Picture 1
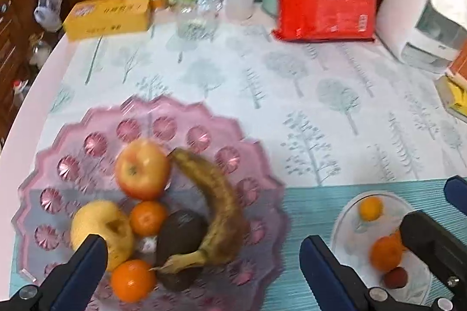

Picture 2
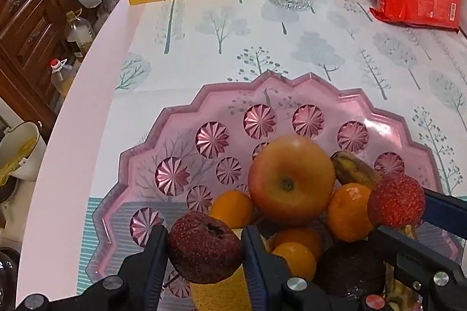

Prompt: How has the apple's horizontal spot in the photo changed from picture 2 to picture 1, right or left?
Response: Left

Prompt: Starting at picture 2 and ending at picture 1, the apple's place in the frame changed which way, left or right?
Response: Left

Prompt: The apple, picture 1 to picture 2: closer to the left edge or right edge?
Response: Right edge

